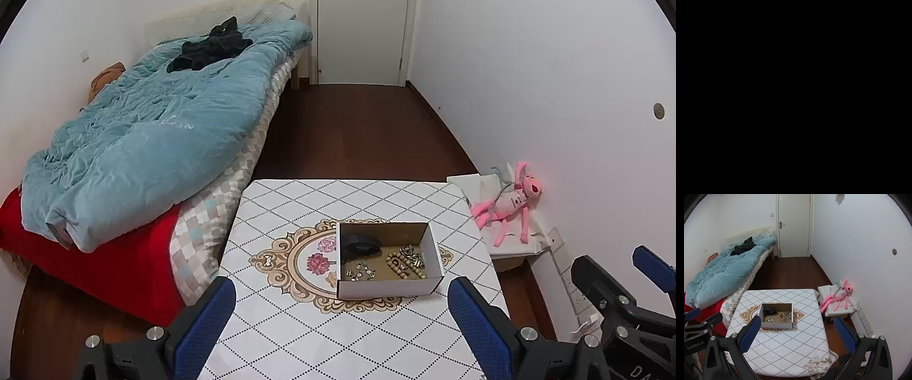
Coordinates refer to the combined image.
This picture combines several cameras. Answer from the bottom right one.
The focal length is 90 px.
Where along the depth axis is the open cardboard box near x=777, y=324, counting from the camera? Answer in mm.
Roughly 402 mm
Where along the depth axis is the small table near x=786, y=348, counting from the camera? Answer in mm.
Roughly 354 mm
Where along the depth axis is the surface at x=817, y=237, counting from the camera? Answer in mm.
Roughly 1664 mm
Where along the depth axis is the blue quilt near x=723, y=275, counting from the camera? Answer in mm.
Roughly 535 mm
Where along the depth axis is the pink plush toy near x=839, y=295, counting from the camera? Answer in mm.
Roughly 893 mm
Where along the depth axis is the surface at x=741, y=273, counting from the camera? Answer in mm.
Roughly 663 mm
